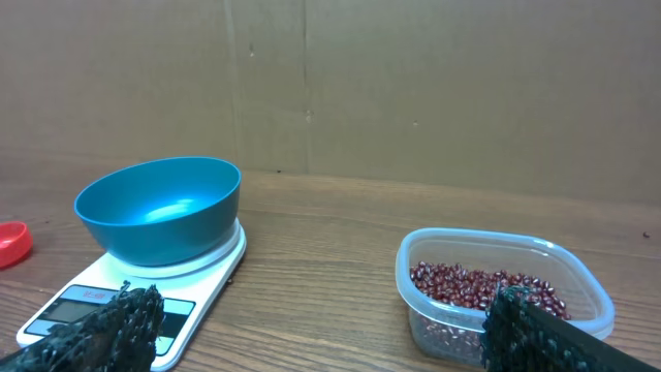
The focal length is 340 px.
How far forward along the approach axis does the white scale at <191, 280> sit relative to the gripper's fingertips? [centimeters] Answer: 19.9 cm
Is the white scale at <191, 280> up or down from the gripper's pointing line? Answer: down
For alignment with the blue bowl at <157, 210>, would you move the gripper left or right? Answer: left
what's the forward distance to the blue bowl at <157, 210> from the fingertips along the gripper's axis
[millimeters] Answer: 304 mm
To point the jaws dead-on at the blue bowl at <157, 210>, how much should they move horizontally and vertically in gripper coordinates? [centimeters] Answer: left: 22.1 cm, down: 13.8 cm
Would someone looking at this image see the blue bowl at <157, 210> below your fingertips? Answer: no
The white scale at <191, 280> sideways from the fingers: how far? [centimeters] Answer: left: 14.1 cm
